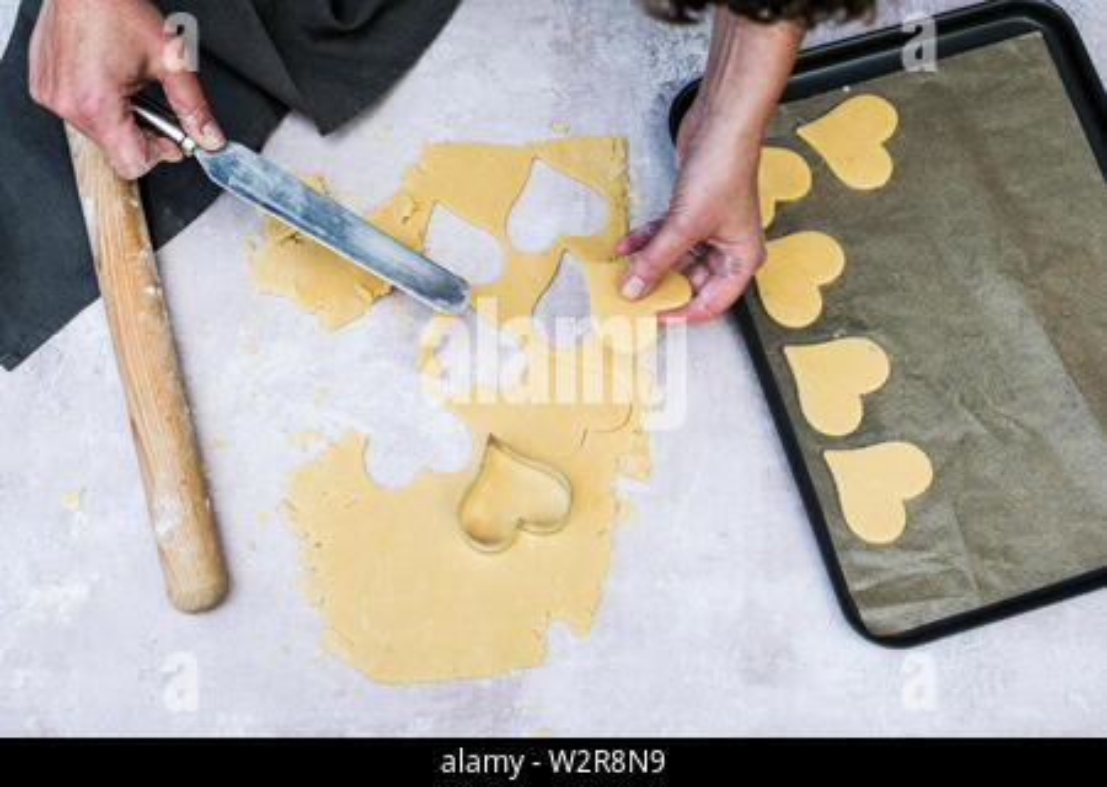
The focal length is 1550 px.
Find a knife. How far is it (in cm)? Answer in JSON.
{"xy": [313, 215], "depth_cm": 89.8}
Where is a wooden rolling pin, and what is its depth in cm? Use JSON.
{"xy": [151, 382], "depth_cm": 91.0}
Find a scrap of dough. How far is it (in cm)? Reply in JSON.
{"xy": [584, 434], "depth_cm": 93.6}
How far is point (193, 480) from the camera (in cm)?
90.8
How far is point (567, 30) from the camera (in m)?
0.998
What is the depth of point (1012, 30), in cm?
97.8
